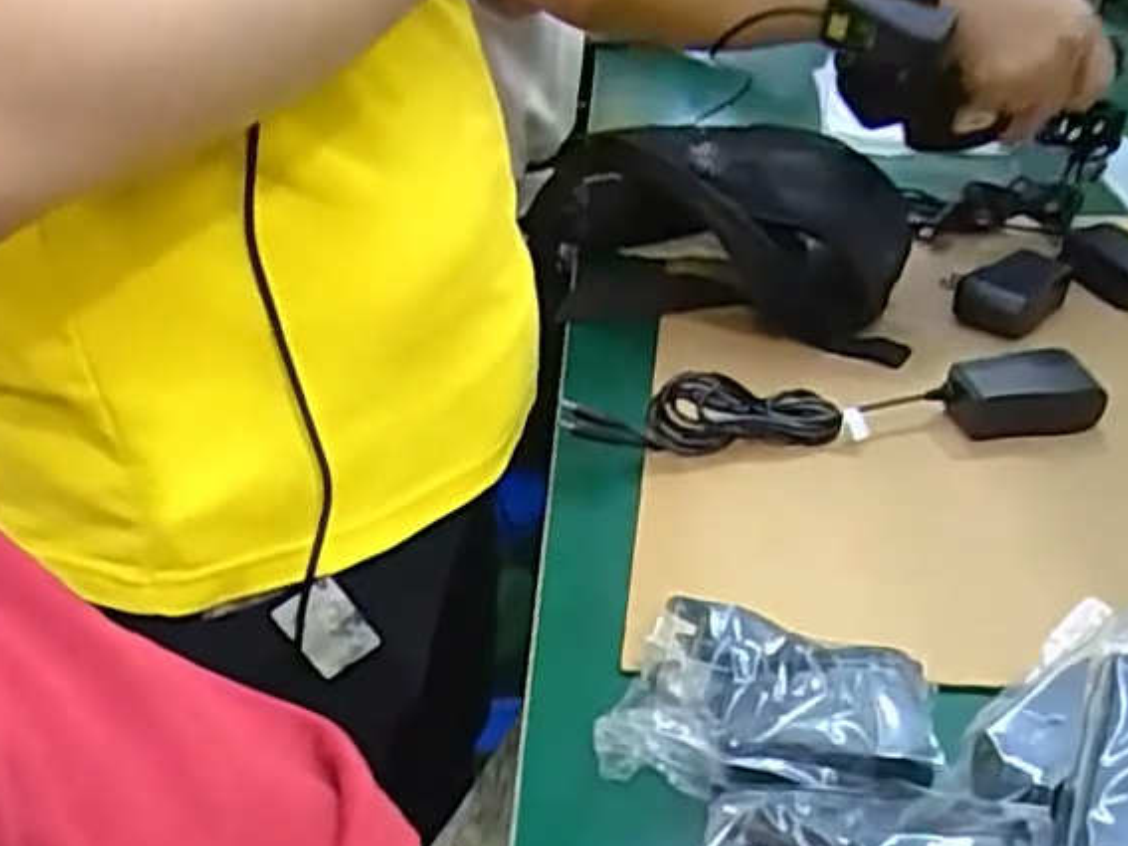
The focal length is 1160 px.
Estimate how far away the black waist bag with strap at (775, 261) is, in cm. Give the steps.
Edge pixels: (529, 207), (909, 259)
Real span ≈ 24.4 cm
Apparent span = √((909 − 529)² + (259 − 207)²) = 384 px
Depth = focal length × real span ÷ apparent span = 1160 × 24.4 ÷ 384 = 73.7 cm
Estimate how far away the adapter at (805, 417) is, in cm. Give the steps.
Edge pixels: (563, 424), (1103, 389)
Real span ≈ 27.2 cm
Apparent span = √((1103 − 563)² + (424 − 389)²) = 541 px
Depth = focal length × real span ÷ apparent span = 1160 × 27.2 ÷ 541 = 58.3 cm
